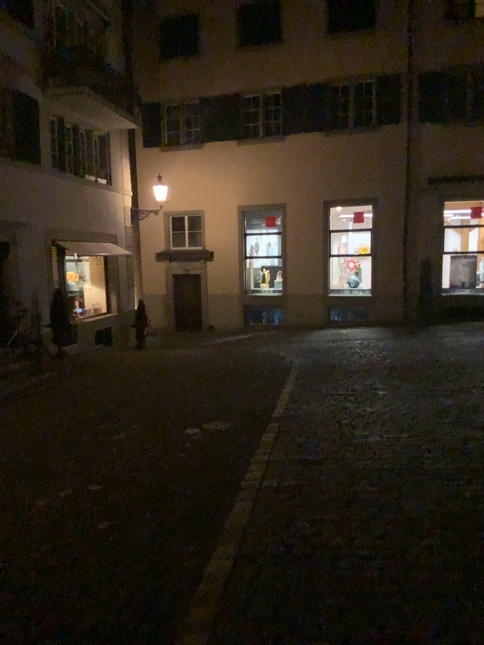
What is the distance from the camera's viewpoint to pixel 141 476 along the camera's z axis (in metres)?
4.31

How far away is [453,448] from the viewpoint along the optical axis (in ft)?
15.5

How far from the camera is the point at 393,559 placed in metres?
2.94

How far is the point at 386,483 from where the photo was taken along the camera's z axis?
402 cm

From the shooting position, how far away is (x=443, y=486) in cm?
394

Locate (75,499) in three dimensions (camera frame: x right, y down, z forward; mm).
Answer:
(-1195, 1327, 3871)

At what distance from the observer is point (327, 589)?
2682mm

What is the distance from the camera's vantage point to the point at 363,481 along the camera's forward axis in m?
4.10

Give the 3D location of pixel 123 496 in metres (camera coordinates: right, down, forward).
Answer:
(-0.86, 1.33, 3.93)

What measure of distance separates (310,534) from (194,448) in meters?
1.90

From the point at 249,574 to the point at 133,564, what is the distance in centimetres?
66

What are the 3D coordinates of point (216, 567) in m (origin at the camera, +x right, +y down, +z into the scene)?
(-0.13, 1.38, 2.95)

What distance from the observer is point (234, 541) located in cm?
324

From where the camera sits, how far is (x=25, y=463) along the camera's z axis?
4500mm
